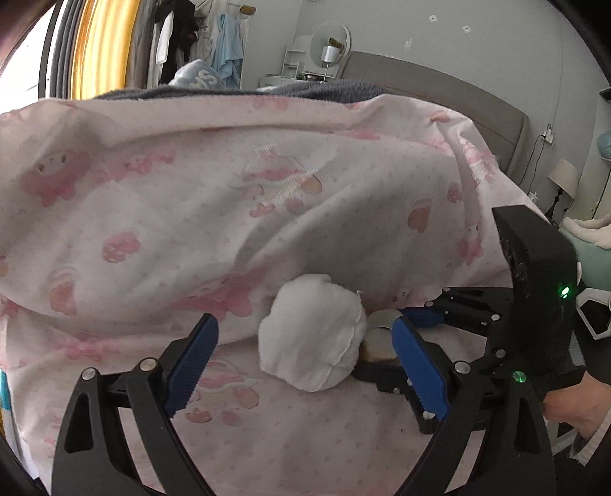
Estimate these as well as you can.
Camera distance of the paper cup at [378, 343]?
Depth: 154 millimeters.
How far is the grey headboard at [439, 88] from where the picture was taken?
1177 millimeters from the camera.
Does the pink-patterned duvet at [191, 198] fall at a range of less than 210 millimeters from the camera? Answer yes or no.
Yes.
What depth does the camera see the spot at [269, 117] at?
The spot at [269, 117] sits about 164 millimeters away.
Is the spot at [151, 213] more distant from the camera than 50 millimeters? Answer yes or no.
Yes.
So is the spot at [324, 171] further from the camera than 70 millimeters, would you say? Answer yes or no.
Yes.
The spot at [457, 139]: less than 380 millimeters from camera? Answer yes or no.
Yes.
